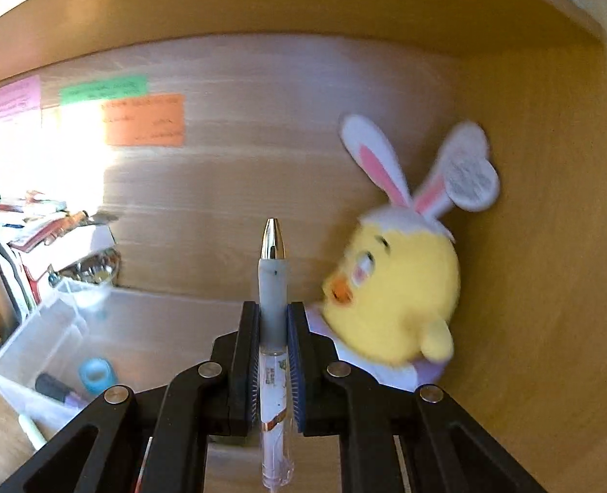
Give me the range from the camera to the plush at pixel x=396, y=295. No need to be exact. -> I'd estimate 236 millimetres.
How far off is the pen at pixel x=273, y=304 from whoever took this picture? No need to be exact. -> 109 millimetres.
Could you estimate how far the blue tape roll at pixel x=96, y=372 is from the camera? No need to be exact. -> 231 millimetres from the camera.
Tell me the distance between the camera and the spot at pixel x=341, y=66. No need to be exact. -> I'd estimate 281 millimetres.
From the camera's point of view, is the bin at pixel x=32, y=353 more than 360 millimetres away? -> nope
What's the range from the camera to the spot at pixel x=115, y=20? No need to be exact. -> Looks like 164 millimetres.
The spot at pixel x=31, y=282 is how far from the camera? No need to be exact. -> The camera is 278 millimetres from the spot at pixel x=31, y=282.
